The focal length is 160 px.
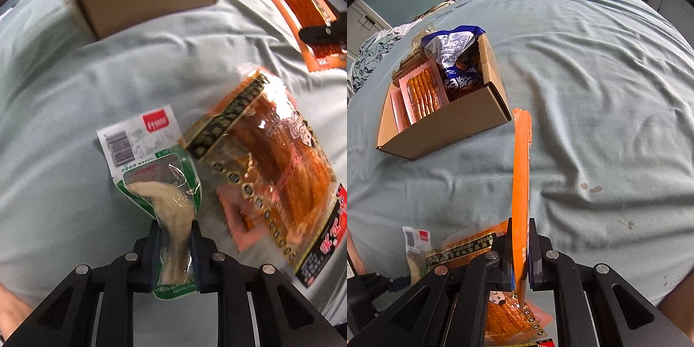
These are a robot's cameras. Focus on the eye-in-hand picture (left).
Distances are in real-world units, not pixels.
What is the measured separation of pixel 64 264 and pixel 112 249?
0.185ft

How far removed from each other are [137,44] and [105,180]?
0.136 m

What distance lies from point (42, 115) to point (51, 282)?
16.2 cm

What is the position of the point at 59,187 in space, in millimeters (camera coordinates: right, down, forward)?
(-91, 10, 108)

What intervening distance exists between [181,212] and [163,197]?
1.5 centimetres

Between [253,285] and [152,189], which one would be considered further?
[152,189]

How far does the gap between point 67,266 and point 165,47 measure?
0.744 ft

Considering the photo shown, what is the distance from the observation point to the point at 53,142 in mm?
108

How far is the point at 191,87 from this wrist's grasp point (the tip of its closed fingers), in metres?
0.120

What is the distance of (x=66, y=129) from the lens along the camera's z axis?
0.109 meters

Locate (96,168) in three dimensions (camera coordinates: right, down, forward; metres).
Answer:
(-0.056, -0.004, 0.110)

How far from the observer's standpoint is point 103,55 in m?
0.118

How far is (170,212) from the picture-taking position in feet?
0.344

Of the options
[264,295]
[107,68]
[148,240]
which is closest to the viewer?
[264,295]

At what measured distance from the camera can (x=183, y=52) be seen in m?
0.134

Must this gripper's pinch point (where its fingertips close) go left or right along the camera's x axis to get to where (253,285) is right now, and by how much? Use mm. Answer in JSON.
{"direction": "right", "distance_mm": 35}

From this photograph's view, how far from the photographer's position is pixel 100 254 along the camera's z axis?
0.109 meters

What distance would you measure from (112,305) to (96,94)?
0.142 metres

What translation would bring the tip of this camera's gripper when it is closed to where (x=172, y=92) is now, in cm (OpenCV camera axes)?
(-0.3, -11.2, 0.3)

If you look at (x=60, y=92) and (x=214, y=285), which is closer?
(x=214, y=285)

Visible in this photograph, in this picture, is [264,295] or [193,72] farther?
[193,72]

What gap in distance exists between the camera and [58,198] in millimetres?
108

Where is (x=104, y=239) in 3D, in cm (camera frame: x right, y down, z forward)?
(-5.2, 4.9, 10.9)

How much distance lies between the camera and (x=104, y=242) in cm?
10.9

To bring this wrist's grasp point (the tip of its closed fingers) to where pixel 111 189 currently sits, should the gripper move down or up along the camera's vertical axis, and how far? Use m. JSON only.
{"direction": "up", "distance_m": 0.031}

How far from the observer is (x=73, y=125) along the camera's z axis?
11.0 cm

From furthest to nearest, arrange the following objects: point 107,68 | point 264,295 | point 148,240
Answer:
point 107,68
point 148,240
point 264,295
